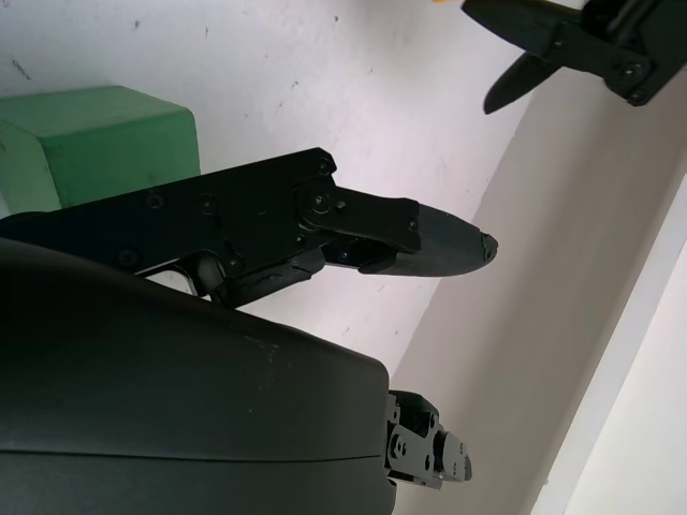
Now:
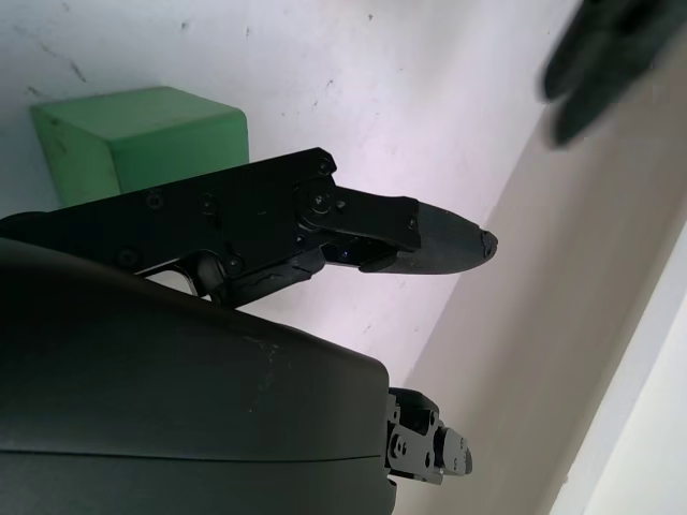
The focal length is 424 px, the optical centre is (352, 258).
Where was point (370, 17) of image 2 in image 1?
[337, 19]
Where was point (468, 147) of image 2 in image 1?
[447, 150]
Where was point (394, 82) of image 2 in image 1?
[365, 84]
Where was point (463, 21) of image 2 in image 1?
[436, 25]
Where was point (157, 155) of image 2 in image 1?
[95, 153]
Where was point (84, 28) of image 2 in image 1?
[25, 25]
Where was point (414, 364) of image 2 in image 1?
[396, 367]
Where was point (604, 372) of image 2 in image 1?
[586, 374]
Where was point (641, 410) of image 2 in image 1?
[621, 411]
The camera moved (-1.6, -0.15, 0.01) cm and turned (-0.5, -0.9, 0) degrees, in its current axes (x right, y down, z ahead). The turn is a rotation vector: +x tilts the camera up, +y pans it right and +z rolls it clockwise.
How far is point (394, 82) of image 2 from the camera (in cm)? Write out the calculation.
Match in image 1: (365, 84)
Lens distortion: small
With the camera's turn undone = (365, 84) rotated by (0.5, 0.9, 0) degrees = (372, 80)
Shift in x = 372 - 394 = -22 px
Pixels from centre = 372 - 352 = 20 px
Depth = (focal length · move right - pixels from centre · move ahead) / shift = (424 · (-1.6) - 20 · 0.01) / (-22) = (-678.4 - 0.2) / (-22) = -678.6 / (-22) = 30.8 cm
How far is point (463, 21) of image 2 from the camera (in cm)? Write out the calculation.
Match in image 1: (436, 25)
Lens distortion: small
With the camera's turn undone = (436, 25) rotated by (0.5, 0.9, 0) degrees = (443, 19)
Shift in x = 443 - 463 = -20 px
Pixels from centre = 443 - 352 = 91 px
Depth = (focal length · move right - pixels from centre · move ahead) / shift = (424 · (-1.6) - 91 · 0.01) / (-20) = (-678.4 - 0.91) / (-20) = -679.31 / (-20) = 34.0 cm
